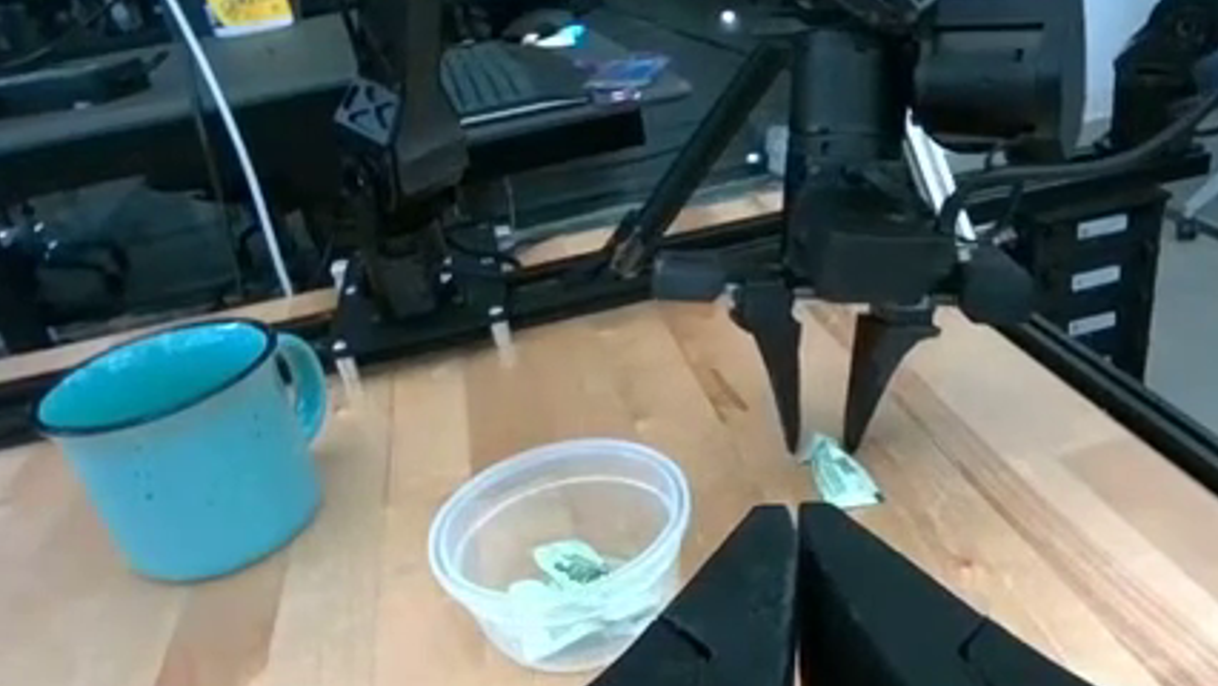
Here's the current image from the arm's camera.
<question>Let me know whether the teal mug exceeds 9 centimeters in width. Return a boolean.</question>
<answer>true</answer>
